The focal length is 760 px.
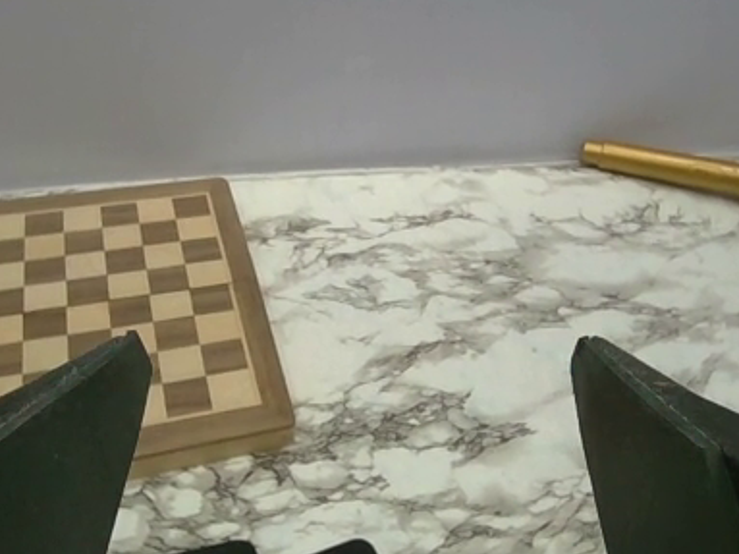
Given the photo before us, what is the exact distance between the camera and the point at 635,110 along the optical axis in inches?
32.27

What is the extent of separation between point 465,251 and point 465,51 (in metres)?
0.195

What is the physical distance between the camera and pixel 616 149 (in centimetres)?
81.3

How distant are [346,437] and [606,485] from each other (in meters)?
0.436

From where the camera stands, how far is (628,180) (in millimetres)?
820

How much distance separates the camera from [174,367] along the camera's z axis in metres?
0.551

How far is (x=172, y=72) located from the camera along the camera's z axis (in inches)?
26.52

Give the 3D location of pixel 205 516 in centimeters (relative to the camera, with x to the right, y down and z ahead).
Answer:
(-10.7, 15.6, 49.8)

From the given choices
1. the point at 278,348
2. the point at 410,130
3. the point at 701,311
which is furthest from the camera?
the point at 410,130

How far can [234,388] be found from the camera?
0.542 meters

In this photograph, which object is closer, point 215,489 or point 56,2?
point 215,489

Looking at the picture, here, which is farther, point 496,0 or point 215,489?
point 496,0

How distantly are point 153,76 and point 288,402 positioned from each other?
32.8 cm

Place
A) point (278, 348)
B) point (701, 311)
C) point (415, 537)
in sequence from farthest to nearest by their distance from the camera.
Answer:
point (701, 311) → point (278, 348) → point (415, 537)

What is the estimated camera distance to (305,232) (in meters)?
0.708

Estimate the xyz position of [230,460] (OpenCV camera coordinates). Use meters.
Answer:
(-0.096, 0.127, 0.529)

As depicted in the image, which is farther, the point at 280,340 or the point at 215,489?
the point at 280,340

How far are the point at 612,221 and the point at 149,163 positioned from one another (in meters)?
0.465

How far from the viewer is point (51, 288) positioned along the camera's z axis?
594mm

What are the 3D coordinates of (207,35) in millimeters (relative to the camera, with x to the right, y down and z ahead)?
(-141, -210, 656)

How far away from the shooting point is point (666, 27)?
0.753m

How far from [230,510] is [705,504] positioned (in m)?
0.454
